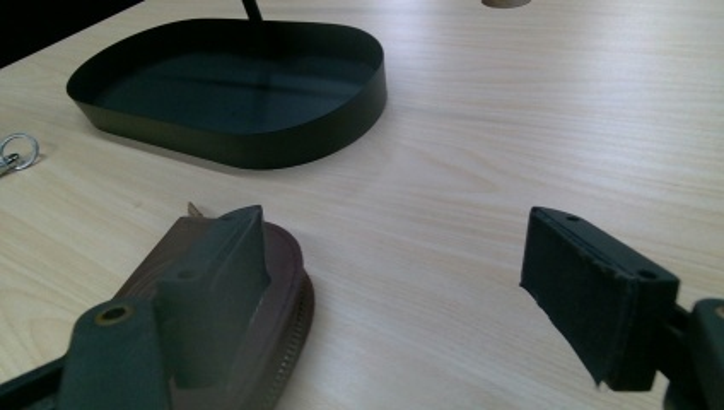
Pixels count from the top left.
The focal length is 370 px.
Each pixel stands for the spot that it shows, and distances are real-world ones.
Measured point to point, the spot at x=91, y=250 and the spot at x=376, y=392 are nineteen centimetres apart.
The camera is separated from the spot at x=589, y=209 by nineteen centimetres.
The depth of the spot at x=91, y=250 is twenty-two centimetres.
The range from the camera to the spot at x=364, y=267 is eighteen centimetres.
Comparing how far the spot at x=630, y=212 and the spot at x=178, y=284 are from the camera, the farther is the spot at x=630, y=212.
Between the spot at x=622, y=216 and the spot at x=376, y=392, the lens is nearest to the spot at x=376, y=392.
